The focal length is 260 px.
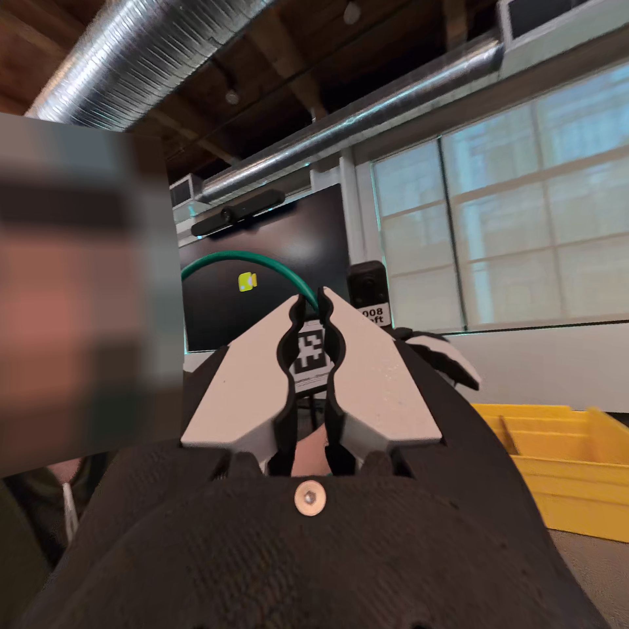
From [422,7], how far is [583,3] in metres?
1.078

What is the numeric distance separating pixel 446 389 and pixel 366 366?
24 mm

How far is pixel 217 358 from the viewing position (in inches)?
3.54

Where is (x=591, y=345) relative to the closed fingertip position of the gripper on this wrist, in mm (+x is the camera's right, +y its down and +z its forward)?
(2271, 268, 2007)

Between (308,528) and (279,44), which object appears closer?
(308,528)

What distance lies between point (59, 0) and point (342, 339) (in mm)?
3085

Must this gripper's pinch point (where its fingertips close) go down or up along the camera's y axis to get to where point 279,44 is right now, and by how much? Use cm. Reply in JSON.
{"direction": "up", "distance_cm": 208.6}

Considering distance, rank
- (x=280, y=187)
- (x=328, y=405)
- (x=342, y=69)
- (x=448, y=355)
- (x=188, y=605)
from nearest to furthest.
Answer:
(x=188, y=605)
(x=328, y=405)
(x=448, y=355)
(x=342, y=69)
(x=280, y=187)

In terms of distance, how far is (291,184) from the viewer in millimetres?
3364

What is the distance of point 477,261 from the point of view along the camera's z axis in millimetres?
2588

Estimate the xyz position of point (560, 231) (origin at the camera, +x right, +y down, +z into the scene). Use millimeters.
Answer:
(2137, -722, 2294)

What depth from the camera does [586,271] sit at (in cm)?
221.4

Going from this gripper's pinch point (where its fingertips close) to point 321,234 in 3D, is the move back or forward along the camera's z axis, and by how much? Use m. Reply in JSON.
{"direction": "forward", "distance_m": 1.536}

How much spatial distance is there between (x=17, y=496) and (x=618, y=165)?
360.0 cm

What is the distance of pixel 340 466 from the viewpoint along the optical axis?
42.7cm

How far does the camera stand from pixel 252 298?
203.0 centimetres

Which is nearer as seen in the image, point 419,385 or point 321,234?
point 419,385

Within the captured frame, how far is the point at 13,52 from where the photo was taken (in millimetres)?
1975

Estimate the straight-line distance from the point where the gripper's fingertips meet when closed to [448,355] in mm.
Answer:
112

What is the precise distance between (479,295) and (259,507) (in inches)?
118.79

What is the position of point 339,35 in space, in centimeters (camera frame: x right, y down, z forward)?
(20.9, -236.2, 223.5)

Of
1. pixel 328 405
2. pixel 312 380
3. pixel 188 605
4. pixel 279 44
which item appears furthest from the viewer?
pixel 279 44

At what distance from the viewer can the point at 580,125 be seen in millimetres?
2222

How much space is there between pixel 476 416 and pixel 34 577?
1.486 feet

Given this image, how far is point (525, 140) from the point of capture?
239.4cm

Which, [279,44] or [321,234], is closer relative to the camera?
[321,234]

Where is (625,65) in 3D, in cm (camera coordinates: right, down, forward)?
(246.2, -196.8, 208.7)
